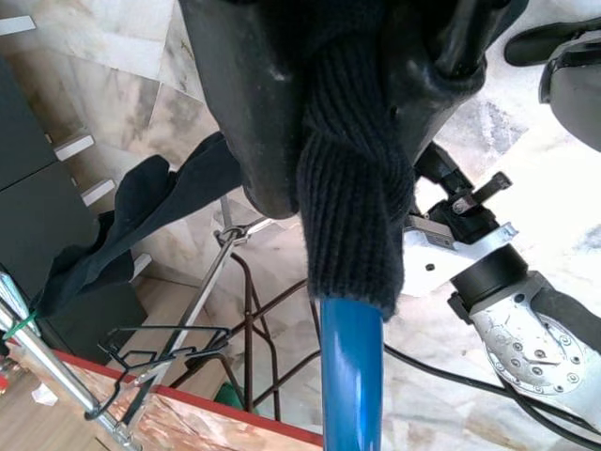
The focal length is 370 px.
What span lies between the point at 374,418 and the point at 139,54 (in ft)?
4.161

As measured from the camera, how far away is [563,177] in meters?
0.886

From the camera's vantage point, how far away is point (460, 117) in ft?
2.929

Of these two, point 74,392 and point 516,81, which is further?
point 516,81

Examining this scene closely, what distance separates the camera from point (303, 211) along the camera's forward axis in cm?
6.4

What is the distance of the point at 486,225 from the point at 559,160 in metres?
0.767

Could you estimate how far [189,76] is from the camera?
1.085m

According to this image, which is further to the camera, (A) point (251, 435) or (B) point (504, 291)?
(A) point (251, 435)

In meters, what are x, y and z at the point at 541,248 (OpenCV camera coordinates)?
(0.651, 0.045, 1.013)

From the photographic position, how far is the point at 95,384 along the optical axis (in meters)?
0.906

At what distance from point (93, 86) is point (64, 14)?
0.683 feet

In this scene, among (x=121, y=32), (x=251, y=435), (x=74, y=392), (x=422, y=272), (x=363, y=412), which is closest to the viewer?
(x=363, y=412)

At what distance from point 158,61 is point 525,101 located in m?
0.973

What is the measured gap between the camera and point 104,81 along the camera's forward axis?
3.940 ft

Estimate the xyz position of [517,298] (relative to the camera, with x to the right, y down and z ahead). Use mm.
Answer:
(151, 46, 261)

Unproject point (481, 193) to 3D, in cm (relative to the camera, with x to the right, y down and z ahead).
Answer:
(14.2, -3.1, 29.6)

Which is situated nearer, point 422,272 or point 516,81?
point 422,272

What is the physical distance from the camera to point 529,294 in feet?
0.850

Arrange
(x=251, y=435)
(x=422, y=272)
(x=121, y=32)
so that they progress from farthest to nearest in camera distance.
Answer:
(x=121, y=32), (x=251, y=435), (x=422, y=272)

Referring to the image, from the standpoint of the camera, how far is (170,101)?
3.798ft

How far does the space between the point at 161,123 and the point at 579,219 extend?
1.231 m

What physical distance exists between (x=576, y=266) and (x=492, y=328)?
946 millimetres

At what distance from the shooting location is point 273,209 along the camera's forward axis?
0.315 feet
